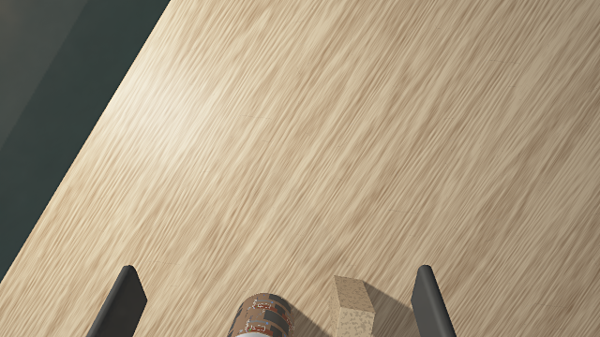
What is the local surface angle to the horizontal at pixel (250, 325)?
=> about 90 deg
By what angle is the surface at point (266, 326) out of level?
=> about 90 deg
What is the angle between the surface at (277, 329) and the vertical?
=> about 0 deg
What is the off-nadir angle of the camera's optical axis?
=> about 3 deg
